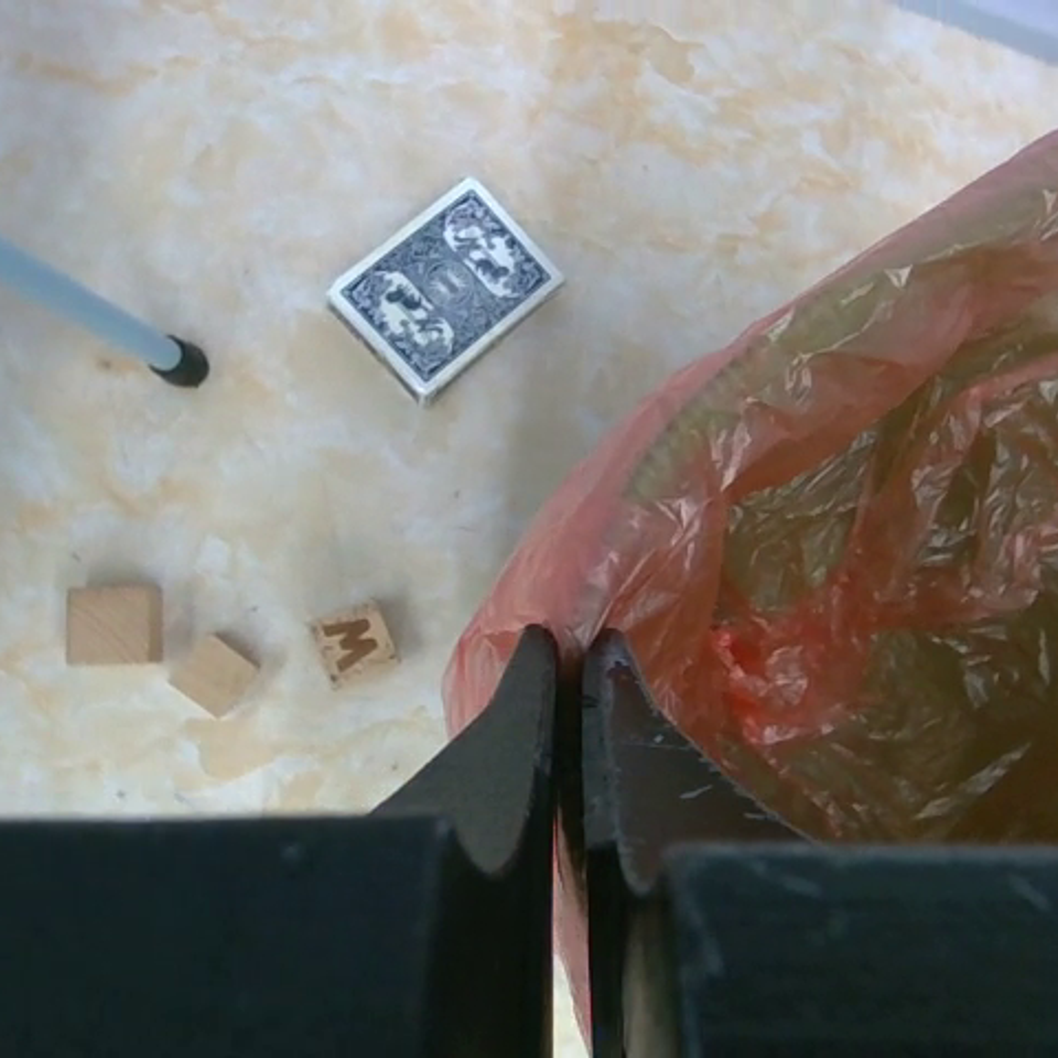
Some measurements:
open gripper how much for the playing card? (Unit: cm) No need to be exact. 9cm
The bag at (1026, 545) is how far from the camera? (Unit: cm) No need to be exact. 29cm
